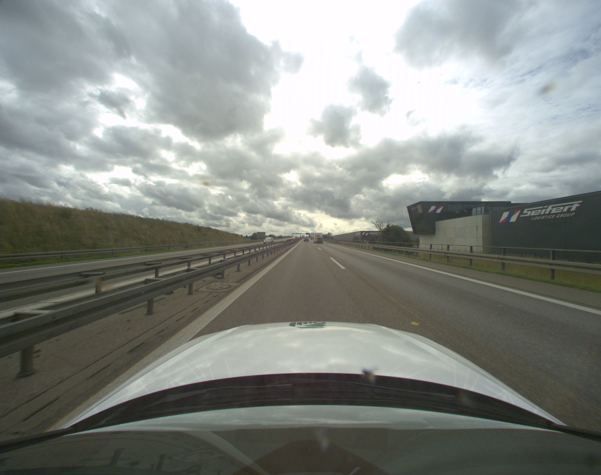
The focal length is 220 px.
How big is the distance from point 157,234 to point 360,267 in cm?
4109

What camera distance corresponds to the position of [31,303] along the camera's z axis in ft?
17.2

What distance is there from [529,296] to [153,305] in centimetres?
900

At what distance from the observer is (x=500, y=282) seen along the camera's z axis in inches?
287

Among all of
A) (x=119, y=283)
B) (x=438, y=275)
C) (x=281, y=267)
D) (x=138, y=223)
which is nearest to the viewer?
(x=119, y=283)

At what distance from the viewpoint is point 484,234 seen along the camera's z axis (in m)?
78.9

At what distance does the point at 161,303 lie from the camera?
5.17m

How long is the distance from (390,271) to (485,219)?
300 ft

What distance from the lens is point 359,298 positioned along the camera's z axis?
5627 mm

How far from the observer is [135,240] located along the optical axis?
32445mm

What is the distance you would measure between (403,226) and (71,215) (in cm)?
4204

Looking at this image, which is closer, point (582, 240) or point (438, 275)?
point (438, 275)

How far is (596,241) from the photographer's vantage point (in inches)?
1868

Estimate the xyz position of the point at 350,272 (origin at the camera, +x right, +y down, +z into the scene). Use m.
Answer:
(1.99, 1.54, 9.71)

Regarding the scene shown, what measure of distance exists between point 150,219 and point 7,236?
1046 inches

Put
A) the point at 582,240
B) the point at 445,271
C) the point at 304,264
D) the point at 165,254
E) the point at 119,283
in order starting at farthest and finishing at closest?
the point at 582,240
the point at 165,254
the point at 304,264
the point at 445,271
the point at 119,283

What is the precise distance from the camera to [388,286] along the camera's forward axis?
6894 millimetres

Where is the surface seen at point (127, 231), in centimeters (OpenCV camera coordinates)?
(-2613, -63, 3311)

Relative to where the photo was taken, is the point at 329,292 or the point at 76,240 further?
the point at 76,240

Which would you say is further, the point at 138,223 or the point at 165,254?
the point at 138,223

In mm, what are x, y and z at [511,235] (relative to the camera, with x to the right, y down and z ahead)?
(62784, -123, 68312)

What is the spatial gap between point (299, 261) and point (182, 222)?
5165cm

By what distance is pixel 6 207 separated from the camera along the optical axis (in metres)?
21.6
